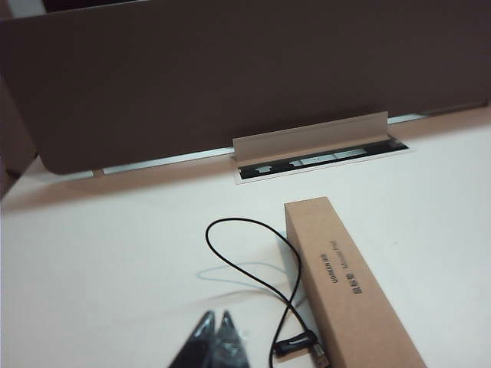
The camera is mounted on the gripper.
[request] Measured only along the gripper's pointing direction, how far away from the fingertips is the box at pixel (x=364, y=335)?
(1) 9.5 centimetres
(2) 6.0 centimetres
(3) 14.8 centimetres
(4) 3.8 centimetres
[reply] 3
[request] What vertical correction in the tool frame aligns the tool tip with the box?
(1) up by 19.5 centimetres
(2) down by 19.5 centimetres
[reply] 2
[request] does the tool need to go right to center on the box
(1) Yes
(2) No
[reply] 1
